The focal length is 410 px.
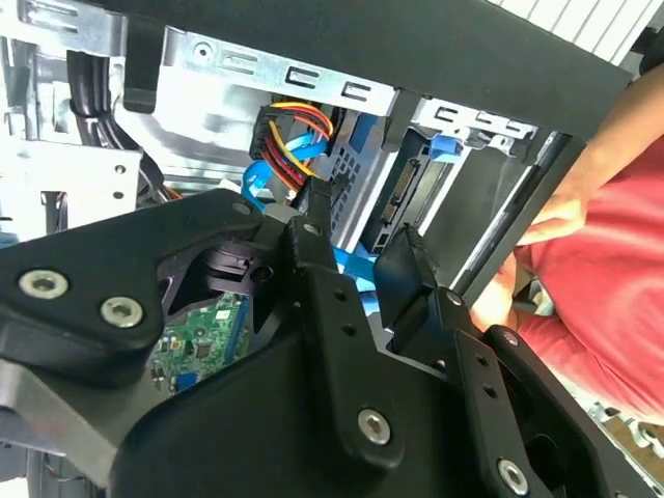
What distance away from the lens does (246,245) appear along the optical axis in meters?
0.10

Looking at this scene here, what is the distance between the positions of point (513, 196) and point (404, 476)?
0.20 m

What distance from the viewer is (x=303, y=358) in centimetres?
7.9

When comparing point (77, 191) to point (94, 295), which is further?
point (77, 191)

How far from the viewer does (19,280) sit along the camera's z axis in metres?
0.06

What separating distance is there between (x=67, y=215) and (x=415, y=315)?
120 mm

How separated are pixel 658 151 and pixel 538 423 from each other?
714 millimetres

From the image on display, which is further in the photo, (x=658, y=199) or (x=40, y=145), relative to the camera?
(x=658, y=199)

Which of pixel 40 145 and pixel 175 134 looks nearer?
pixel 40 145

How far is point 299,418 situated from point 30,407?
41 mm

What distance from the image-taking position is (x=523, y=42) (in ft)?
0.53

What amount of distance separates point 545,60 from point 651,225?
0.59 m

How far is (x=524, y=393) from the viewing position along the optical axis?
0.331 ft

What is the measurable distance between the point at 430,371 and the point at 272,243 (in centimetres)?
5.1

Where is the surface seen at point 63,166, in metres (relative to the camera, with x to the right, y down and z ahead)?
(-0.084, -0.025, 0.128)

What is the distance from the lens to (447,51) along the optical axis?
0.15 m

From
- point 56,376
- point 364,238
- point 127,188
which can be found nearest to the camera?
point 56,376

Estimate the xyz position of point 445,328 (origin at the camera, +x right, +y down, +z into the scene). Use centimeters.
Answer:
(2.9, 2.1, 10.4)

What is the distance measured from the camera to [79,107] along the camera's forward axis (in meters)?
0.14

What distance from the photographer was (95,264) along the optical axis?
7.1 centimetres

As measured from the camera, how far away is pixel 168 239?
0.279 feet

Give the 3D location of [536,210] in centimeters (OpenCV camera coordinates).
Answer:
(12.2, -2.2, 24.2)

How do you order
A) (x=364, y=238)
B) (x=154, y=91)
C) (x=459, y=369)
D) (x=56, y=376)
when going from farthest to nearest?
(x=364, y=238), (x=154, y=91), (x=459, y=369), (x=56, y=376)
